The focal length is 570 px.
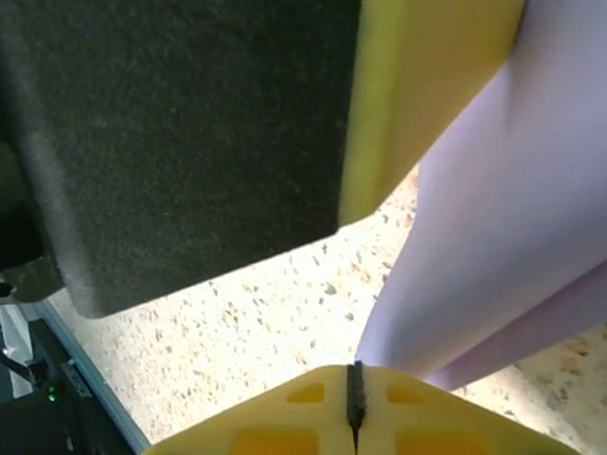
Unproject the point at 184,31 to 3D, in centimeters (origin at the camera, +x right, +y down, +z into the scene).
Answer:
(-1.0, -1.7, 4.8)

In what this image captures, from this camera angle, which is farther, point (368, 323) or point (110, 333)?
point (110, 333)

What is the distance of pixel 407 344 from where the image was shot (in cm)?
10.4

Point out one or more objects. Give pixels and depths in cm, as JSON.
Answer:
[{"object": "sheet", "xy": [581, 166], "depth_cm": 7.4}]

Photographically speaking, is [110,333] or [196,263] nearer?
[196,263]

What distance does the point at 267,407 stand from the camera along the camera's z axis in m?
0.077

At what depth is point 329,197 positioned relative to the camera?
65 mm

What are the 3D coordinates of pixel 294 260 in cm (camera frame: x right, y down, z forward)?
(-0.2, 0.8, 14.6)

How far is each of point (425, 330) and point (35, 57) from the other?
0.075m

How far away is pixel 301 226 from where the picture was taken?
0.067 meters

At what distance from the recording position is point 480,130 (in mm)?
87

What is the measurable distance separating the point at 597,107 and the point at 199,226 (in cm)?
5.3

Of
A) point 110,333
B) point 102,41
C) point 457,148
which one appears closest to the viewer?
point 102,41

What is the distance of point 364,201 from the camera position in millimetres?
66

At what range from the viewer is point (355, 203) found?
0.218 ft

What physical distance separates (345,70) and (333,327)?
0.093 m

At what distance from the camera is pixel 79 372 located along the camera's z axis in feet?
1.242

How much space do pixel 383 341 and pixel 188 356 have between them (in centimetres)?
12.7
